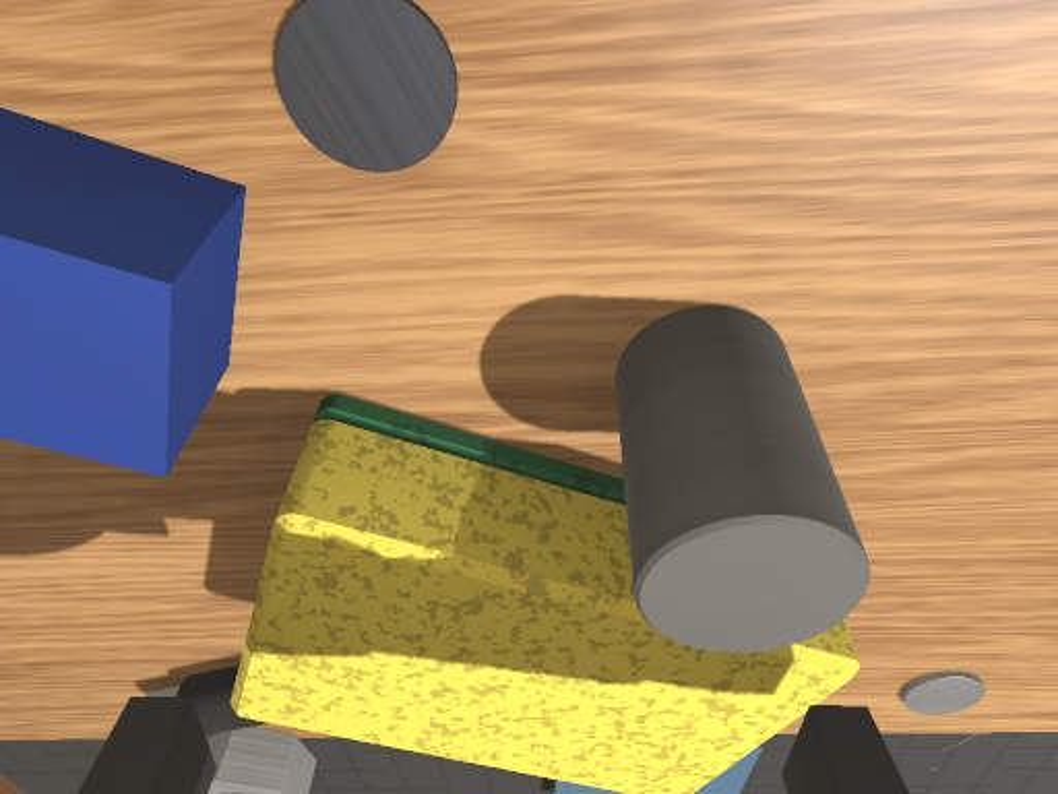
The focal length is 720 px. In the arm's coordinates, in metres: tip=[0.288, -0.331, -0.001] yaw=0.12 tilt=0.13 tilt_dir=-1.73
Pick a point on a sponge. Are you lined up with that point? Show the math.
Sponge: pixel (494, 617)
Spot straight below the gripper: (507, 652)
Gap right in the picture ≈ -0.002 m
Gap up in the picture ≈ 0.011 m
Picture right, in the arm's axes = (cos(yaw), sin(yaw)) = (cos(0.12), sin(0.12)) = (0.993, 0.120)
Picture up, in the arm's axes = (-sin(yaw), cos(yaw)) = (-0.120, 0.993)
Move = gap right · picture right + gap up · picture up = -0.002 · (0.993, 0.120) + 0.011 · (-0.120, 0.993) = (-0.003, 0.011) m
Target = tip + move = (0.288, -0.331) + (-0.003, 0.011) = (0.285, -0.320) m
Length of the move = √((-0.003)² + 0.011²) = 0.011 m
Lined up (within 0.02 m)? 0.011 < 0.02, so yes
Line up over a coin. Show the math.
Coin: pixel (366, 81)
Spot straight below the gripper: (507, 652)
Gap right in the picture ≈ -0.021 m
Gap up in the picture ≈ 0.090 m
Picture right, in the arm's axes = (cos(yaw), sin(yaw)) = (cos(0.12), sin(0.12)) = (0.993, 0.120)
Picture up, in the arm's axes = (-sin(yaw), cos(yaw)) = (-0.120, 0.993)
Move = gap right · picture right + gap up · picture up = -0.021 · (0.993, 0.120) + 0.090 · (-0.120, 0.993) = (-0.032, 0.087) m
Target = tip + move = (0.288, -0.331) + (-0.032, 0.087) = (0.256, -0.244) m
Length of the move = √((-0.032)² + 0.087²) = 0.093 m
Lined up to begin with (within 0.02 m)? 0.093 ≥ 0.02, so no
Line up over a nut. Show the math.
Nut: pixel (261, 761)
Spot straight below the gripper: (507, 652)
Gap right in the picture ≈ -0.074 m
Gap up in the picture ≈ -0.108 m
Picture right, in the arm's axes = (cos(yaw), sin(yaw)) = (cos(0.12), sin(0.12)) = (0.993, 0.120)
Picture up, in the arm's axes = (-sin(yaw), cos(yaw)) = (-0.120, 0.993)
Move = gap right · picture right + gap up · picture up = -0.074 · (0.993, 0.120) + (-0.108) · (-0.120, 0.993) = (-0.061, -0.116) m
Target = tip + move = (0.288, -0.331) + (-0.061, -0.116) = (0.227, -0.447) m
Length of the move = √((-0.061)² + (-0.116)²) = 0.131 m
Lined up to begin with (within 0.02 m)? 0.131 ≥ 0.02, so no
